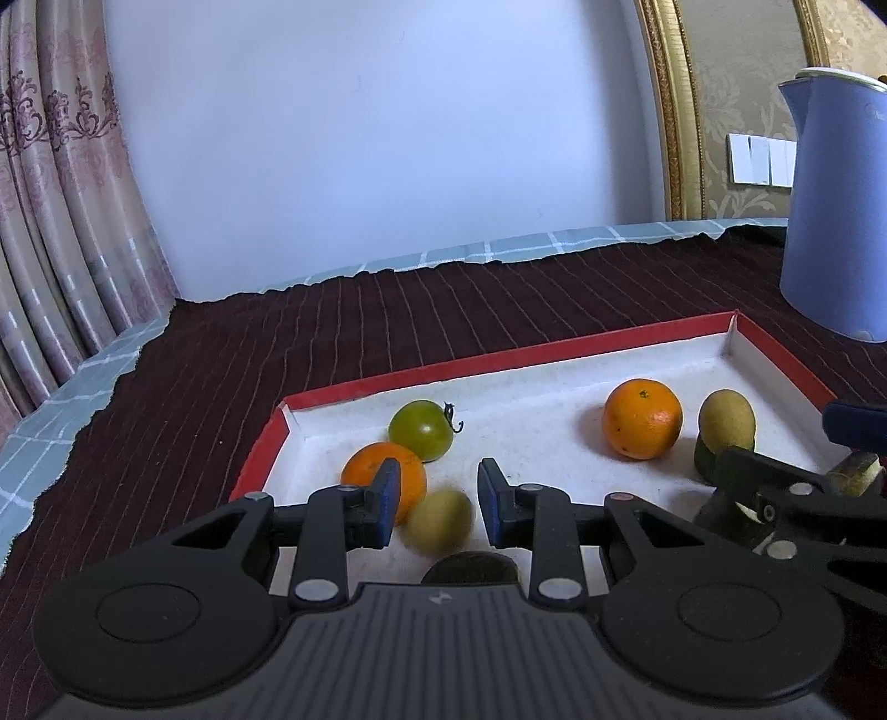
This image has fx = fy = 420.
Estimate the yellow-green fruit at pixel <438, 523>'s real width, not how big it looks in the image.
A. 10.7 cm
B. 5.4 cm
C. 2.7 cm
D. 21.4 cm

C.

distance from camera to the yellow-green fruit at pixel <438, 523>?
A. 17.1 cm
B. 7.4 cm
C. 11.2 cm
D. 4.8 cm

A.

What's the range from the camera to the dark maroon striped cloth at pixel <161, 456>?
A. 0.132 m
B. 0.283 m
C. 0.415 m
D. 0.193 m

B.

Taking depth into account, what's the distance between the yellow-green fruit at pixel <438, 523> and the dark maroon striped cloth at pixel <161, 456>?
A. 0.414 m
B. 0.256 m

B.

